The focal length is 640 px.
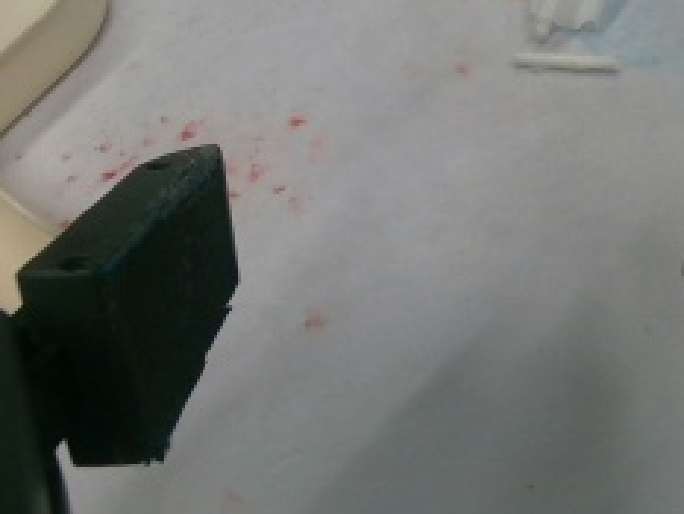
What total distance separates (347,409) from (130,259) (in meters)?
0.064

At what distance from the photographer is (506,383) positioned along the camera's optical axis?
11.9cm

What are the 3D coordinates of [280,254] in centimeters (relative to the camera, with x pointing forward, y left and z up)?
(15.0, 1.4, 0.1)

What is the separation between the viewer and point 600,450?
10.8 cm

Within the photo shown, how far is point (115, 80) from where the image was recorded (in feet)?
0.658

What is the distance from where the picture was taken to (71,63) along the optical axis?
208mm

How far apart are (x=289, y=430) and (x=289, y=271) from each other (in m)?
0.036

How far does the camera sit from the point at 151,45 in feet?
0.668

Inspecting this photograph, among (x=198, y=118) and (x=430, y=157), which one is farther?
(x=198, y=118)

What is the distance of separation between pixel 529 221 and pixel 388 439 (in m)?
0.053

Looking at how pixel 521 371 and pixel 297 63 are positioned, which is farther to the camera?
pixel 297 63

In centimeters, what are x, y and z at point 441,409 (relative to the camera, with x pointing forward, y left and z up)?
(12.1, -1.9, -2.9)

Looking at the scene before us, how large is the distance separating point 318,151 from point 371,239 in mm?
31

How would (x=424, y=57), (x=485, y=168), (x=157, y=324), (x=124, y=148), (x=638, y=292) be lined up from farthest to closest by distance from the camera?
(x=124, y=148)
(x=424, y=57)
(x=485, y=168)
(x=638, y=292)
(x=157, y=324)

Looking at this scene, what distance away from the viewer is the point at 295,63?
0.588ft

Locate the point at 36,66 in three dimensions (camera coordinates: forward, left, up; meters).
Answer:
(0.199, 0.090, 0.057)

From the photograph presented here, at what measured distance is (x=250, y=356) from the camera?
14.0 centimetres

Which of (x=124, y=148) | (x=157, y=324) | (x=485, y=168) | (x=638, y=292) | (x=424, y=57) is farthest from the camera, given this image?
(x=124, y=148)

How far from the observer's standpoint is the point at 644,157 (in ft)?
0.427

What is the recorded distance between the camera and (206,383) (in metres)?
0.141

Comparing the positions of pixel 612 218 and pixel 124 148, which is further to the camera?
pixel 124 148

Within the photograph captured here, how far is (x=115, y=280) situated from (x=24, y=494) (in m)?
0.025

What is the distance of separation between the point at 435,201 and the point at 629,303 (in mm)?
48
